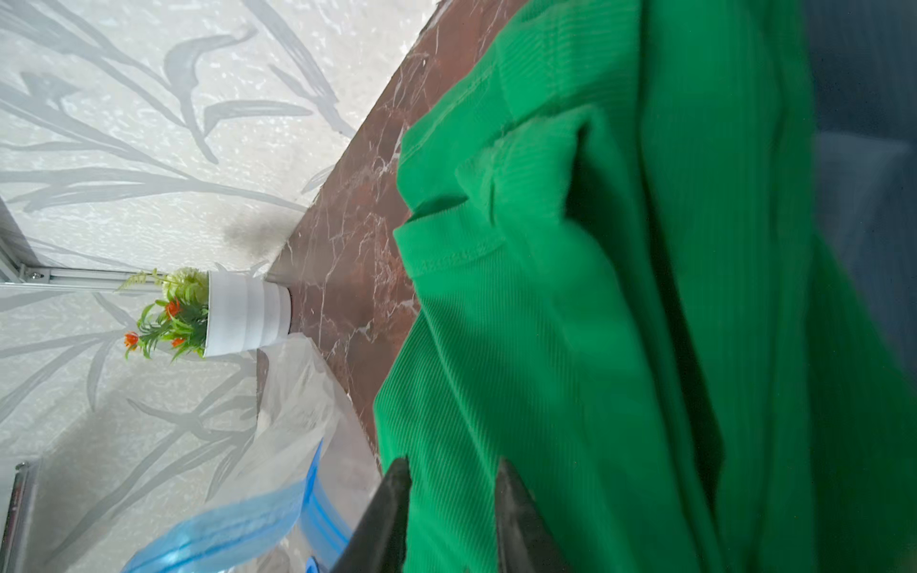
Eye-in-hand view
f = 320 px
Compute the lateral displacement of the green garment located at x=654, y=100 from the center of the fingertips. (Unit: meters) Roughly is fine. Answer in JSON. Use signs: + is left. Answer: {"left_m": -0.05}
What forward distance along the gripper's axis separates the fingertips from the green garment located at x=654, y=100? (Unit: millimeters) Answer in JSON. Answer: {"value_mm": 29}
